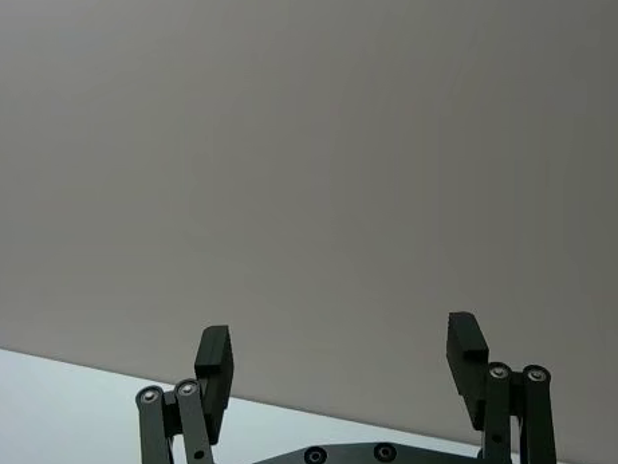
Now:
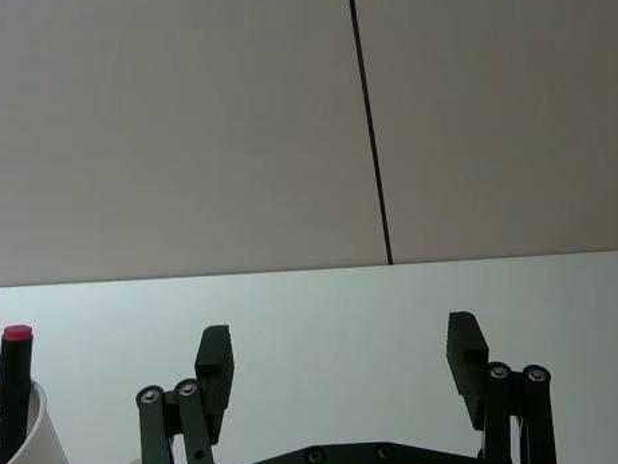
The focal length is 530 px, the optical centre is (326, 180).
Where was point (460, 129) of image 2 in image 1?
out of view
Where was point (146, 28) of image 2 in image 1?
[385, 143]
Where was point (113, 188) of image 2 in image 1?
[306, 305]
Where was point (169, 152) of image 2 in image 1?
[378, 278]
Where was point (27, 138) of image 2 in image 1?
[231, 237]
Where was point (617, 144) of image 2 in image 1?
out of view
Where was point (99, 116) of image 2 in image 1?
[311, 226]
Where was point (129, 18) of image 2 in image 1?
[369, 129]
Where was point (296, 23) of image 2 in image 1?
[569, 158]
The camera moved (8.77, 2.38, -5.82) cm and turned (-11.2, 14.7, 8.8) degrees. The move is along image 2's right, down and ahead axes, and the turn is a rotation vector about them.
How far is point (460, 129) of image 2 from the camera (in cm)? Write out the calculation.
Match in image 1: out of view, so can't triangulate
Estimated depth ~ 47.1 cm
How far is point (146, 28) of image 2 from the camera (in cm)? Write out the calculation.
Match in image 1: (385, 143)
Lens distortion: small
Corrected for the turn = (385, 143) rotated by (11.2, -14.7, -8.8) degrees = (233, 37)
Shift in x = 233 - 146 = 87 px
Pixels from centre = 233 - 326 = -93 px
Depth = (focal length * move right - pixels from centre * move ahead) / shift = (530 * 8.77 - (-93) * (-5.82)) / 87 = (4648.1 - 541.26) / 87 = 4106.84 / 87 = 47.2 cm
